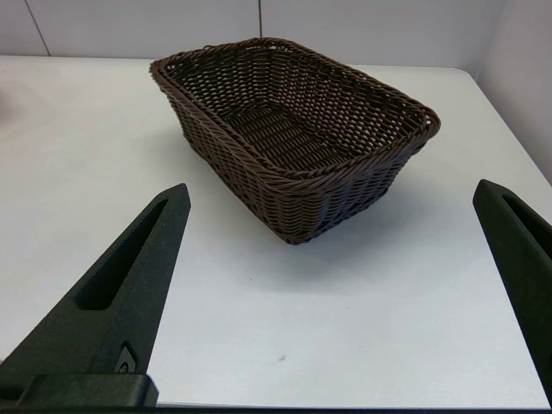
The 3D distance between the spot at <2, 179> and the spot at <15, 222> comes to 9 centimetres.
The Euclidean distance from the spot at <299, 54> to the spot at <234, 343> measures 38 centimetres.
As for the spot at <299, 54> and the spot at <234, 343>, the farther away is the spot at <299, 54>.
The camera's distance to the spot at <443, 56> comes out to 66 centimetres.
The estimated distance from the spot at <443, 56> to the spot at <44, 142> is 65 centimetres.
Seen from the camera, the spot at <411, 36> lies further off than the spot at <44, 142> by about 15 centimetres.
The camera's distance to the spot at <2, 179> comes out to 43 centimetres.
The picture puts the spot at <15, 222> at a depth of 37 centimetres.
